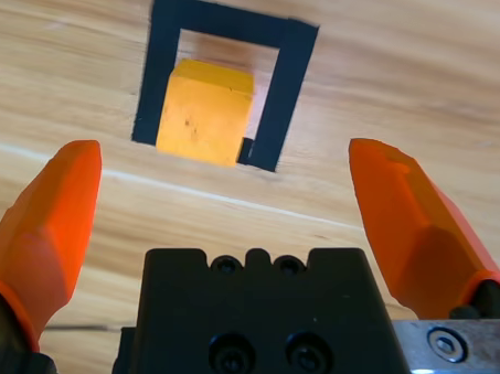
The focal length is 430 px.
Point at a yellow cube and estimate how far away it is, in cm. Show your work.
Pixel: (210, 96)
Endpoints: (165, 103), (248, 121)
Size in the image = √((248 − 165)² + (121 − 103)²) = 85 px
True size ≈ 4.0 cm
Distance from the camera = focal length × true size ÷ size in the image = 430 × 4.0 ÷ 85 = 20.2 cm
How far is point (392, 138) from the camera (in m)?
0.28
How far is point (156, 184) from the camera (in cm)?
31.2
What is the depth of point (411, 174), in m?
0.12
